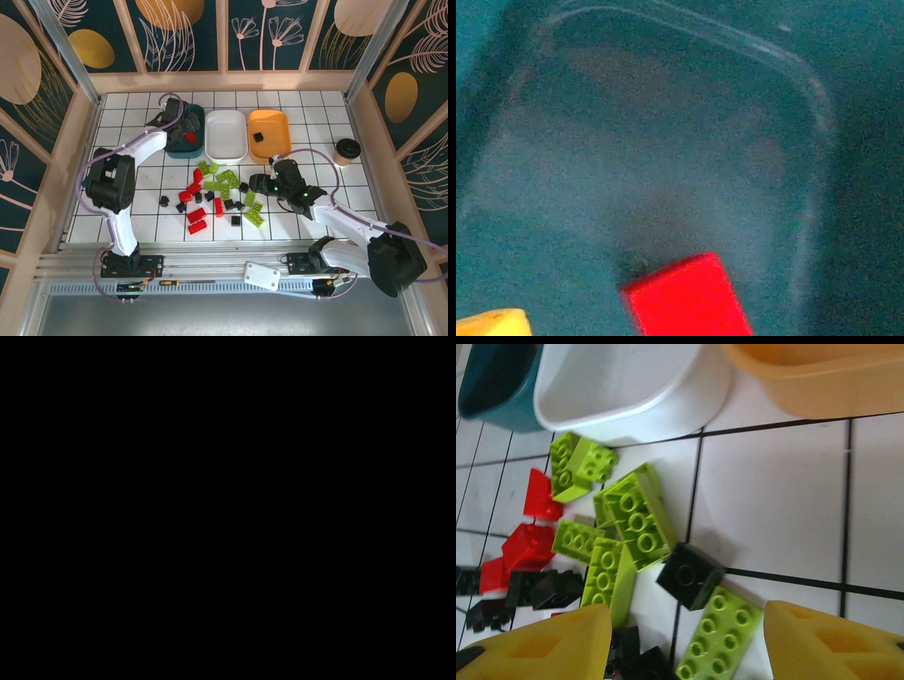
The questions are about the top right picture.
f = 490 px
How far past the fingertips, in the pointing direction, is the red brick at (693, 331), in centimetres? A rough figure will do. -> 5 centimetres
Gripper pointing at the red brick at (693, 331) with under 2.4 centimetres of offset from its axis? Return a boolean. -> False
